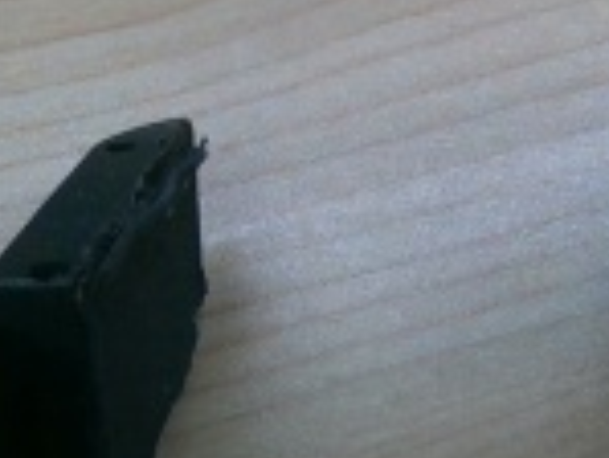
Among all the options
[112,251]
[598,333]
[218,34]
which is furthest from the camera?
[218,34]

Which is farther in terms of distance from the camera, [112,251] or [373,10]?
[373,10]

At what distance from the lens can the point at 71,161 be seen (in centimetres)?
12.2

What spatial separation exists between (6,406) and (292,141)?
60mm

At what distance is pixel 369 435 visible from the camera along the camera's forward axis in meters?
0.10

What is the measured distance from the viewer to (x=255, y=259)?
0.377ft

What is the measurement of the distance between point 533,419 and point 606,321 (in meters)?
0.02

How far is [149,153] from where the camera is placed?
0.286 ft

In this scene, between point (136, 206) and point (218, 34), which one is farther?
point (218, 34)

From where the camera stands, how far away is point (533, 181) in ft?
0.38

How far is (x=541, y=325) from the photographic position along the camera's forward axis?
0.11 meters

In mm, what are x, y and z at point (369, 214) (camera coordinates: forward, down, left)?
(116, -2, -9)

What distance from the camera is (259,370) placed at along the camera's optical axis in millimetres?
109

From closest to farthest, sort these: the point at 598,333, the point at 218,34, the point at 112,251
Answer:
the point at 112,251, the point at 598,333, the point at 218,34

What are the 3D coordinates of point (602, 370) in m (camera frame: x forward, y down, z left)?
(0.106, 0.017, -0.036)

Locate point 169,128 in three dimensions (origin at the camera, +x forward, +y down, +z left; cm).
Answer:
(9.2, -1.0, 1.4)

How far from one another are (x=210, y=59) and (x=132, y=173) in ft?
0.16

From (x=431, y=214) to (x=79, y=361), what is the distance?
5.9 cm

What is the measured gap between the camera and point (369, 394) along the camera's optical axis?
0.11 meters

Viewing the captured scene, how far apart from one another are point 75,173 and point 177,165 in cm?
1.0

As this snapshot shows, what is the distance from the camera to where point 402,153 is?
4.70 inches

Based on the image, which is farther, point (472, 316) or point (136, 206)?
point (472, 316)

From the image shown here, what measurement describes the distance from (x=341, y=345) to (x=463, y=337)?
1.5 centimetres
